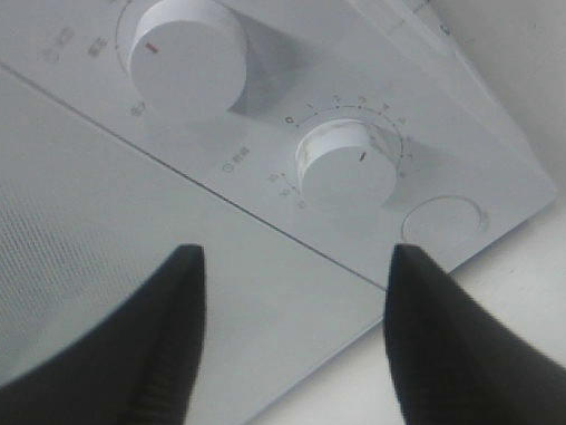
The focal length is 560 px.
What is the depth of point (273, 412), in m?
0.334
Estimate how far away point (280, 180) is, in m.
0.223
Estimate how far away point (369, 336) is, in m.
0.307
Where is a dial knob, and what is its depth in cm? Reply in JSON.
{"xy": [189, 46], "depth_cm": 17.2}
